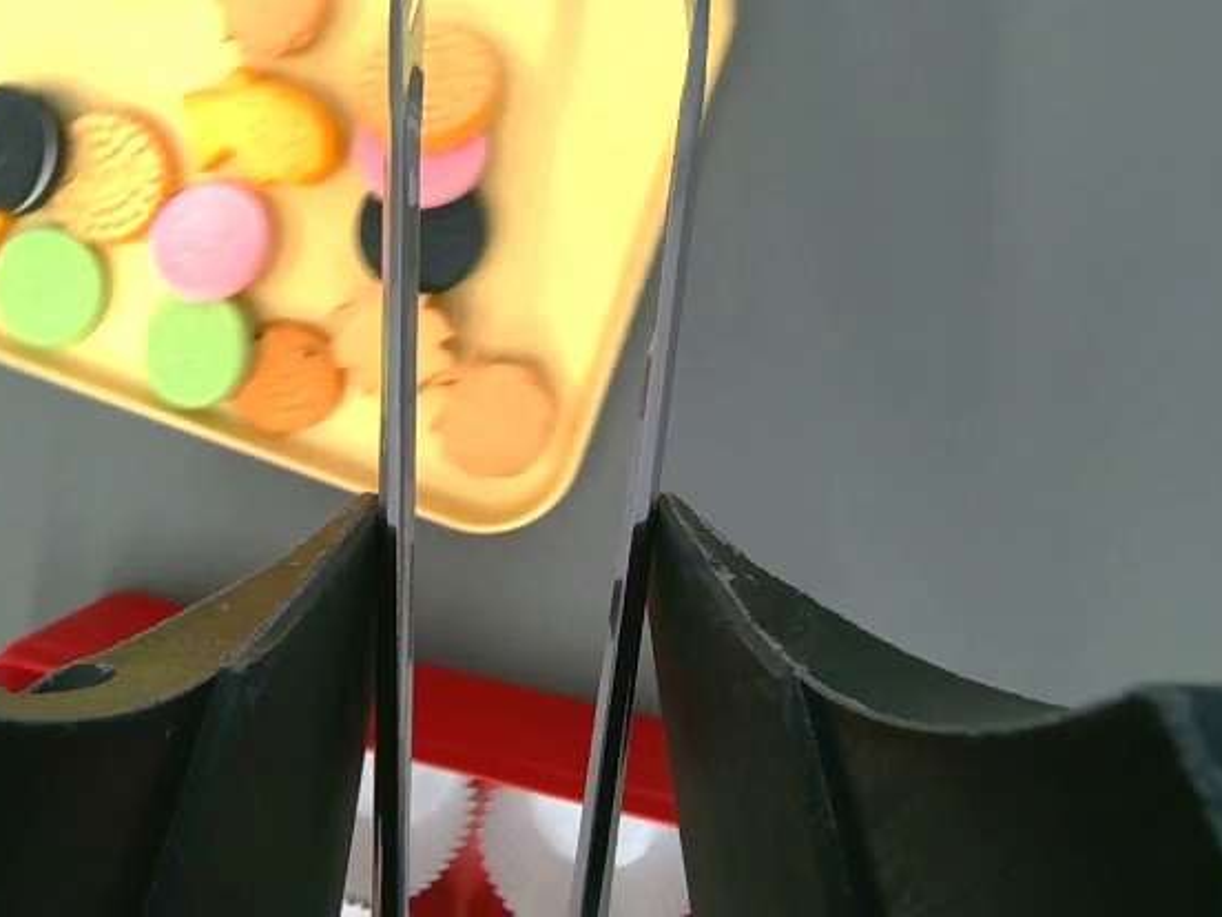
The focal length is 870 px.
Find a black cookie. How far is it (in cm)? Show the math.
Location: (14, 140)
Endpoints: (14, 87), (14, 213)
Size in the image = 213 - 87 = 126 px
True size ≈ 4.5 cm
Depth = focal length · true size / size in the image = 870 · 4.5 / 126 = 31.1 cm
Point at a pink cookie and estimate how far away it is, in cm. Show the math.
Location: (211, 240)
Endpoints: (151, 241), (271, 241)
Size in the image = 271 - 151 = 120 px
True size ≈ 4.4 cm
Depth = focal length · true size / size in the image = 870 · 4.4 / 120 = 31.9 cm
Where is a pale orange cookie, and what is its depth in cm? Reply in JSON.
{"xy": [461, 63], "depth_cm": 29.3}
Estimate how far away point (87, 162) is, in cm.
31.3
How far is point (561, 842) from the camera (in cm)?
29.4
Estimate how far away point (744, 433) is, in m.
0.308
